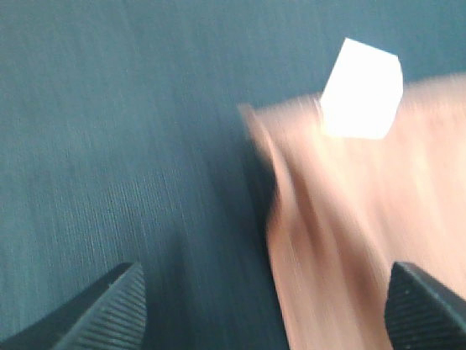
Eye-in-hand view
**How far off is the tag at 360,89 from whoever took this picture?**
Close to 22.0 centimeters.

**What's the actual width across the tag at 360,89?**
Roughly 3.9 centimeters.

